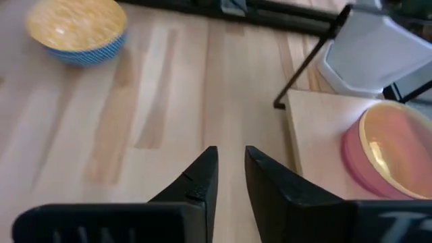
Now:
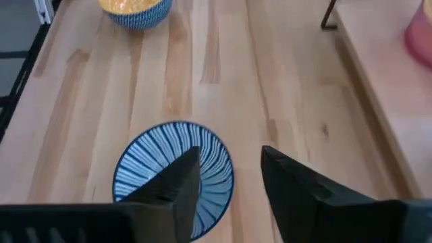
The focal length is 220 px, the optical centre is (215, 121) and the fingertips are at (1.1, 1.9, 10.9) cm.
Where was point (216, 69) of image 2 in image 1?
[159, 131]
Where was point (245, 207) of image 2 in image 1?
out of view
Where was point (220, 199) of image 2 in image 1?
out of view
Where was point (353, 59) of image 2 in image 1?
[293, 145]
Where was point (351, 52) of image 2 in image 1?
[292, 139]
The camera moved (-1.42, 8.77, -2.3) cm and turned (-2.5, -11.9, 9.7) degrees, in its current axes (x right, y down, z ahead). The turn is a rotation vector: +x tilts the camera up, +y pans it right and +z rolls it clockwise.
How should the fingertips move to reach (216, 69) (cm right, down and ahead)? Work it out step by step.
Same point in image 1: (159, 131)
Lens distortion: small
With the camera's turn undone = (159, 131) rotated by (2.5, 11.9, -9.7) degrees = (207, 126)
Shift in y = 126 - 69 = 57 px
Pixels from centre = 126 - 121 = 5 px
Depth = (focal length × move down - pixels from centre × move ahead) / shift = (220 × 8.77 - 5 × (-2.3)) / 57 = (1929.4 - (-11.5)) / 57 = 1940.9 / 57 = 34.1 cm
Right of the camera ≈ 0.1 cm
Down from the camera ≈ -8.2 cm
From the fingertips = (right, down, depth) - fingertips = (0.1, -8.2, 34.1) - (1.1, 1.9, 10.9) = (-1.0, -10.1, 23.2) cm
Would the fingertips close on that exact spot? no
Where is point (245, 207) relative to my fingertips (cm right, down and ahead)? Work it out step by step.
Same point in image 1: out of view, so can't triangulate
Estimated depth ≈ 23.9 cm
Right of the camera = (x - centre x) × depth / focal length = (245 - 215) × 23.9 / 220 = 3.3 cm
Down from the camera = (y - centre y) × depth / focal length = (207 - 121) × 23.9 / 220 = 9.3 cm
From the fingertips = (right, down, depth) - fingertips = (3.3, 9.3, 23.9) - (1.1, 1.9, 10.9) = (2.2, 7.4, 13.0) cm
Would the fingertips close on that exact spot? no
